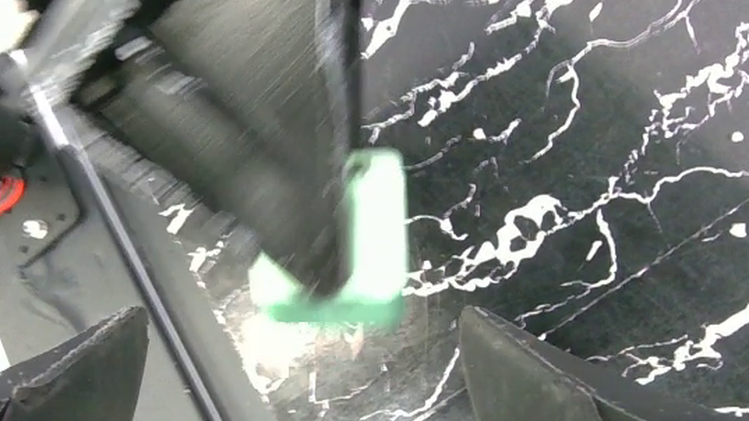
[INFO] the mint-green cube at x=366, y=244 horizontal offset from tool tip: 0.6 inches to the right
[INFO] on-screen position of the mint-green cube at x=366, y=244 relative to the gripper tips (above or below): above
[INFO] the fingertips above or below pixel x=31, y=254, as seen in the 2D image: below
